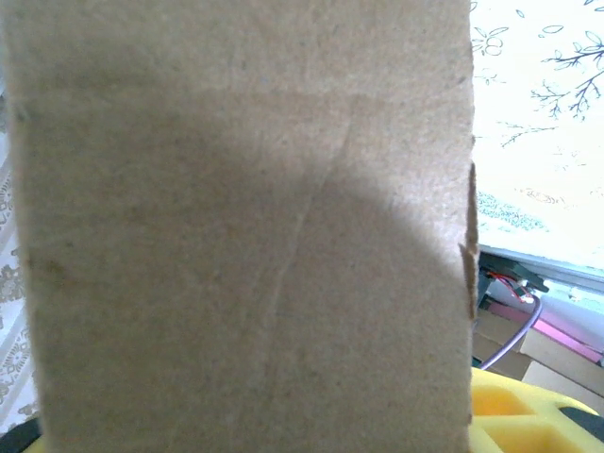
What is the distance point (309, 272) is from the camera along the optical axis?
0.181 feet

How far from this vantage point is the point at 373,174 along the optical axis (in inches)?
2.23

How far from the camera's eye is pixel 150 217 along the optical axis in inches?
2.07

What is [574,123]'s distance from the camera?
132mm

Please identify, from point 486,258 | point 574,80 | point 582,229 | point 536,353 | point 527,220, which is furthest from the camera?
point 536,353

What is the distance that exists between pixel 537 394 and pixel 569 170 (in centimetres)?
13.6

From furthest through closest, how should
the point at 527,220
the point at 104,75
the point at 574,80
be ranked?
the point at 527,220 → the point at 574,80 → the point at 104,75

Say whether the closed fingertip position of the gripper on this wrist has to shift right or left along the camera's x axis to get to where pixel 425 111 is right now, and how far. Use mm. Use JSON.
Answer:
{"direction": "right", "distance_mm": 18}

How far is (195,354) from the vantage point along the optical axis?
52 millimetres

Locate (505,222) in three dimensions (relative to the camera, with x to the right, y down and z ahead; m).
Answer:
(0.158, -0.003, 0.288)

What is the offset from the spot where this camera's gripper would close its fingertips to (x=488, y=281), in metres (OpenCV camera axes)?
(0.243, 0.038, 0.395)

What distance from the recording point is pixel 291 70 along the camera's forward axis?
5.5 centimetres

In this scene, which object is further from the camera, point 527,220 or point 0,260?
point 0,260

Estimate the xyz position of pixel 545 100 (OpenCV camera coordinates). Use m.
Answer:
(0.085, -0.044, 0.128)

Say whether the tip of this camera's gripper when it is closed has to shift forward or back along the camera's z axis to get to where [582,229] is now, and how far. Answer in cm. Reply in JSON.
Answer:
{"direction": "forward", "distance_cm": 12.8}

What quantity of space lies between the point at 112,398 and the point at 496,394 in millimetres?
65

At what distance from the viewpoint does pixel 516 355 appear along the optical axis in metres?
0.59

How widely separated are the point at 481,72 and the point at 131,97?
12.5 centimetres

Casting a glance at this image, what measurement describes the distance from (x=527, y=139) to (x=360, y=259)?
142 mm

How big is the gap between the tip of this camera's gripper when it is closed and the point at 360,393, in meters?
0.04

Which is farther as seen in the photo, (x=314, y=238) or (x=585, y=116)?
(x=585, y=116)

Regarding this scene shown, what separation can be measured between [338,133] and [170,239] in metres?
0.03

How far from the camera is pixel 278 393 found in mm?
53

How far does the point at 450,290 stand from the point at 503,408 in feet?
0.08

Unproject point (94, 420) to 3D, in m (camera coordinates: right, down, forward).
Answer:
(-0.029, 0.027, 0.050)

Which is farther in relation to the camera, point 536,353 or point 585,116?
point 536,353

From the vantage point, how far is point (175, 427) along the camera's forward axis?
5.1 cm
